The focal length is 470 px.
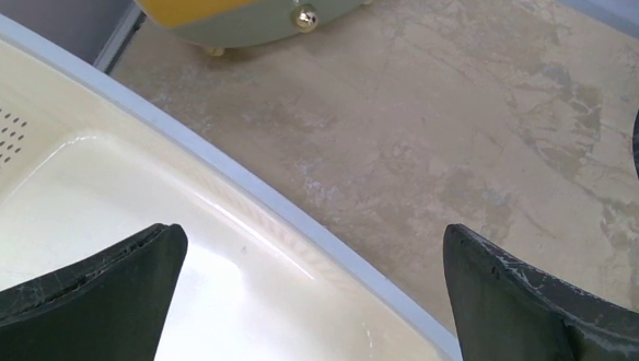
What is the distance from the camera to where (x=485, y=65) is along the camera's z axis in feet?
1.510

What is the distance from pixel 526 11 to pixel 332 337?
377mm

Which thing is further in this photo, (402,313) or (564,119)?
(564,119)

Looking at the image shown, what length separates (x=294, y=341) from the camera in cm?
40.4

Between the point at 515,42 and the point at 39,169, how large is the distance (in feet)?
1.506

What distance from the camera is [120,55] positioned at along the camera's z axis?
17.93 inches

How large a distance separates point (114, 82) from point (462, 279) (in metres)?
0.191

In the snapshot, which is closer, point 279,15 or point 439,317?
point 279,15

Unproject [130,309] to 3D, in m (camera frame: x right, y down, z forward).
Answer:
(-0.044, 0.030, 0.113)

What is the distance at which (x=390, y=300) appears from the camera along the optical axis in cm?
22.2

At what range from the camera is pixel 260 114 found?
1.433 feet

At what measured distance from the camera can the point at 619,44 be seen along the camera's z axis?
1.555ft

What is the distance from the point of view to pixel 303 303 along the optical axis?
1.344 ft

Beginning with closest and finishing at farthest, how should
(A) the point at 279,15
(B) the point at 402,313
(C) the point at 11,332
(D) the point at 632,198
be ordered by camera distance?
(C) the point at 11,332 < (B) the point at 402,313 < (A) the point at 279,15 < (D) the point at 632,198

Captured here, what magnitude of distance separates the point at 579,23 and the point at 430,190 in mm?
247

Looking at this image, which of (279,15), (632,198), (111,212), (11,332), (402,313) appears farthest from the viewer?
(632,198)

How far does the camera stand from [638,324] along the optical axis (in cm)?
7.2

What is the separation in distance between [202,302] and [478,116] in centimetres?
30.5

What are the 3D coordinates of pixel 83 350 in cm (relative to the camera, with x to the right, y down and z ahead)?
(-4.5, 3.3, 9.3)

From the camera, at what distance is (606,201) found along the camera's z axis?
44.3cm

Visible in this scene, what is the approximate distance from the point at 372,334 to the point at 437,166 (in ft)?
0.528

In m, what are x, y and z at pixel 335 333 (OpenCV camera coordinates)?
(0.014, 0.129, 0.407)

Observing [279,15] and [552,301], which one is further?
[279,15]
